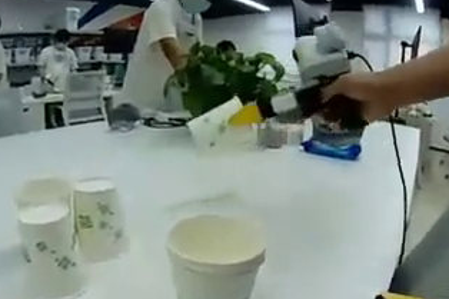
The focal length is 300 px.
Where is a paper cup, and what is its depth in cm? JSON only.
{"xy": [216, 252], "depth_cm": 20.1}
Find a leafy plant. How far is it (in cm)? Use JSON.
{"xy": [216, 76], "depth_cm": 82.0}
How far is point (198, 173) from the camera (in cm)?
64.6
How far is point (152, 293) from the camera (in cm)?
28.2
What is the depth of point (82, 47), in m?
5.113
